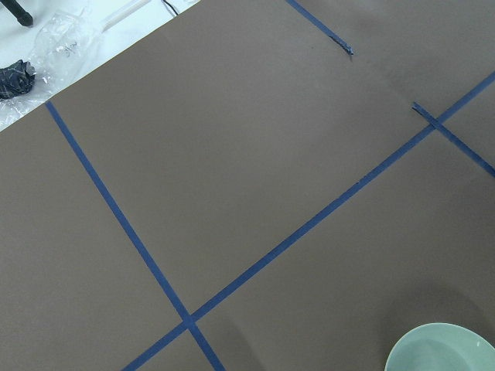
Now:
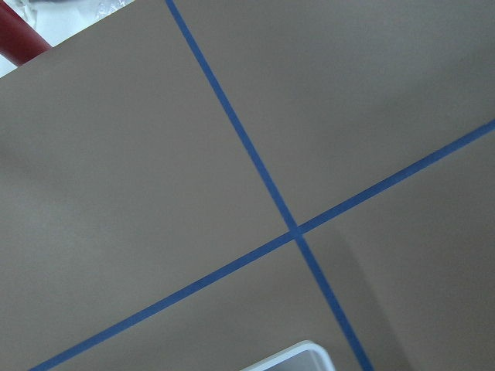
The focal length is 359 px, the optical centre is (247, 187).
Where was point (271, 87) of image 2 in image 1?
[155, 184]
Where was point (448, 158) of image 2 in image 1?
[313, 230]
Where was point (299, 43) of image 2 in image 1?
[176, 141]
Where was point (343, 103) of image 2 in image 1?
[220, 191]
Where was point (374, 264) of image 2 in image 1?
[262, 341]
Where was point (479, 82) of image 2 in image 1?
[331, 158]
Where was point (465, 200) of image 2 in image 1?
[332, 266]
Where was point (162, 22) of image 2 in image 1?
[48, 134]
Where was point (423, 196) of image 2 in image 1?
[296, 268]
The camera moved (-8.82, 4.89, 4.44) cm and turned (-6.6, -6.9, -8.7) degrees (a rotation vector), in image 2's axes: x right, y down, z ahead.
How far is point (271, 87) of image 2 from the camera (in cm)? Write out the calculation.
In image 1: (155, 184)
Lens distortion: small
Without the rotation = (155, 184) rotated by (6.6, 6.9, 8.7) degrees = (204, 133)
Shift in x = 204 - 271 = -67 px
Pixels from centre = 204 - 247 = -43 px
Depth = (focal length * move right - pixels from centre * move ahead) / shift = (359 * (-8.82) - (-43) * 4.44) / (-67) = (-3166.38 - (-190.92)) / (-67) = -2975.46 / (-67) = 44.4 cm
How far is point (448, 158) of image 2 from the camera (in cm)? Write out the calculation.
In image 1: (313, 230)
Lens distortion: small
Without the rotation = (313, 230) rotated by (6.6, 6.9, 8.7) degrees = (354, 202)
Shift in x = 354 - 448 = -94 px
Pixels from centre = 354 - 247 = 107 px
Depth = (focal length * move right - pixels from centre * move ahead) / shift = (359 * (-8.82) - 107 * 4.44) / (-94) = (-3166.38 - 475.08) / (-94) = -3641.46 / (-94) = 38.7 cm
